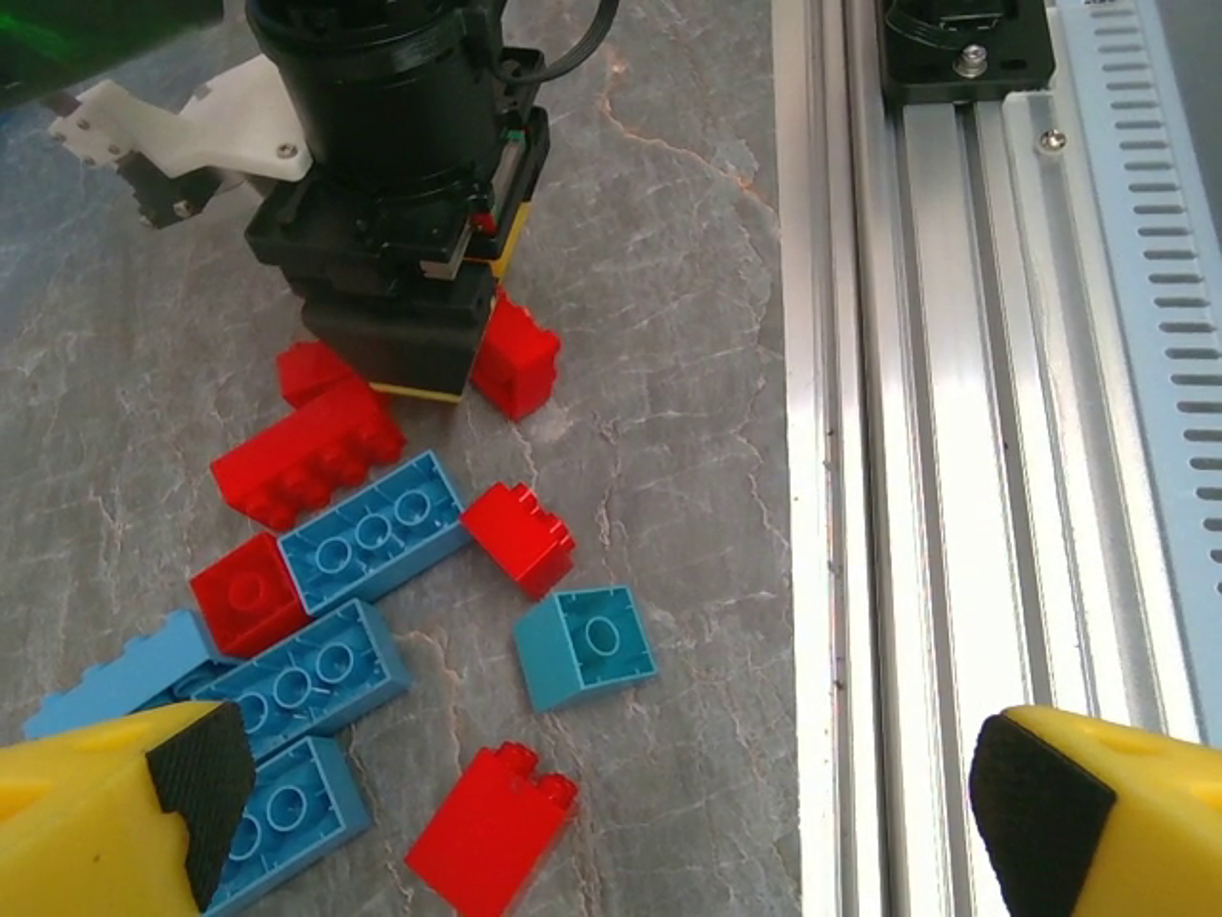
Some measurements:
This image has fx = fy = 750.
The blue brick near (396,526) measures 4 cm across.
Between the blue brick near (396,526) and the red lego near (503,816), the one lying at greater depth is the blue brick.
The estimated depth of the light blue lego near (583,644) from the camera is 24 cm.
